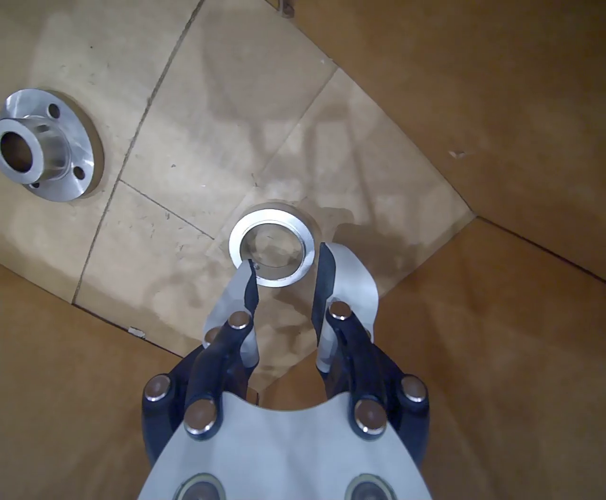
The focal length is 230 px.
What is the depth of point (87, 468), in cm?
11.4
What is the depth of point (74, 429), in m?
0.123
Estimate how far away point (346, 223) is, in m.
0.139
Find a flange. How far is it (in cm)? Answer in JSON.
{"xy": [280, 226], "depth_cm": 13.9}
